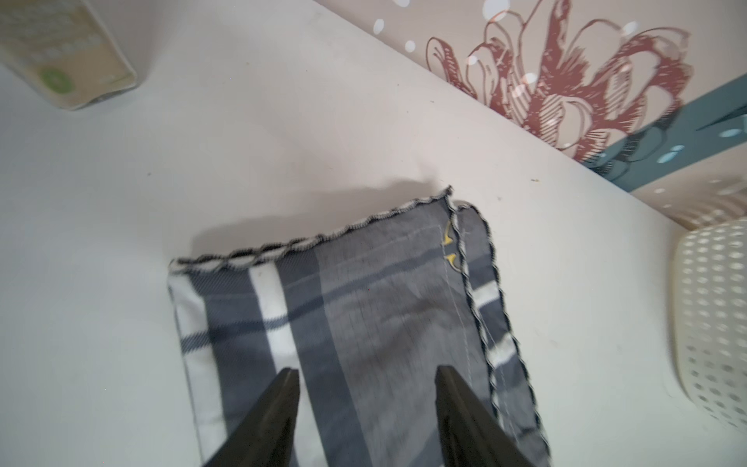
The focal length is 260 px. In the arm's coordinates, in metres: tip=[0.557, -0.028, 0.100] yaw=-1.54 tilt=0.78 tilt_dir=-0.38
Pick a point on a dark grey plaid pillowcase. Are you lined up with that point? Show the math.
Dark grey plaid pillowcase: pixel (354, 307)
Where the gripper would land if lowered straight down: (323, 340)
Offset right in the image ≈ 0.020 m
Offset up in the image ≈ 0.019 m
Image right, in the arm's axes = (cos(yaw), sin(yaw)) = (cos(-1.54), sin(-1.54)) = (0.031, -1.000)
Image up, in the arm's axes = (-sin(yaw), cos(yaw)) = (1.000, 0.031)
Move = offset right * image right + offset up * image up = 0.020 * (0.031, -1.000) + 0.019 * (1.000, 0.031) = (0.020, -0.019) m
New position = tip + move = (0.557, -0.028) + (0.020, -0.019) = (0.577, -0.047) m
Distance to move = sqrt(0.020^2 + (-0.019)^2) = 0.028 m
Lined up (within 0.02 m)? 0.028 >= 0.02, so no
